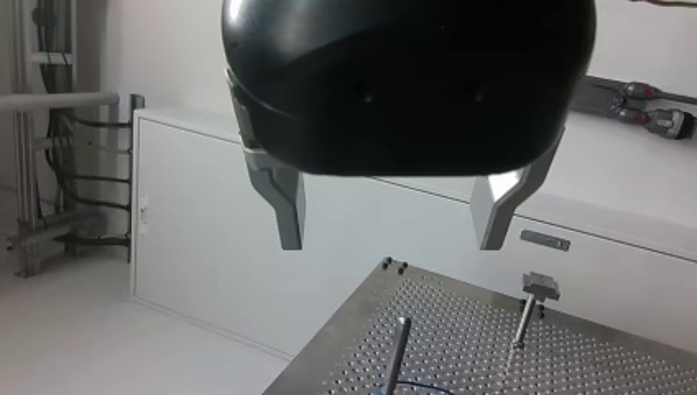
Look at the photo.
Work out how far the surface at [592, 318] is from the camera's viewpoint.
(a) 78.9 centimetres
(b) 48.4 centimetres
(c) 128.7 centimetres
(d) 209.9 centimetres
c
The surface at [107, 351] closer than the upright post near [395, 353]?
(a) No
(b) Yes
a
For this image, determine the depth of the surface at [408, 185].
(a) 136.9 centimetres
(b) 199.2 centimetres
a
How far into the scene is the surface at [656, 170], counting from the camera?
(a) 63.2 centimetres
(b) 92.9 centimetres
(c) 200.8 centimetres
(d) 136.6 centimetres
d
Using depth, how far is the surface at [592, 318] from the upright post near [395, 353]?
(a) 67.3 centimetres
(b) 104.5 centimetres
b
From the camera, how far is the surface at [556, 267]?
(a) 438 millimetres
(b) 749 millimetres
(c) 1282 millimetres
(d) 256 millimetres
c
